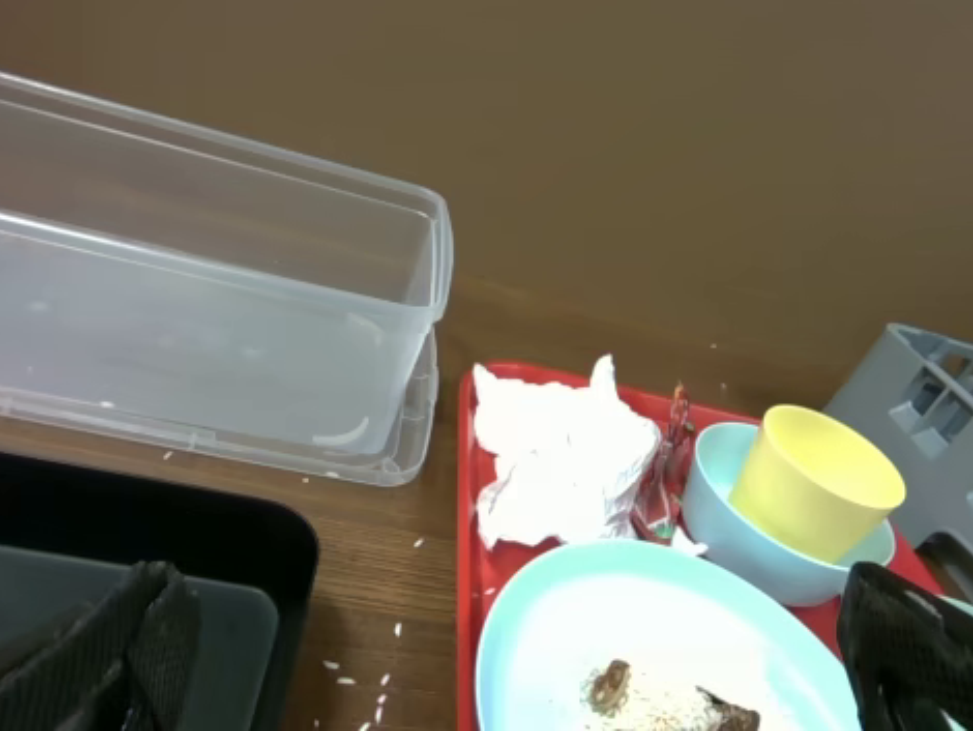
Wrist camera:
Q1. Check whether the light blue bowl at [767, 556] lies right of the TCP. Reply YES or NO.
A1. YES.

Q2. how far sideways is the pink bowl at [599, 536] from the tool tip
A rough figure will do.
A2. Not visible.

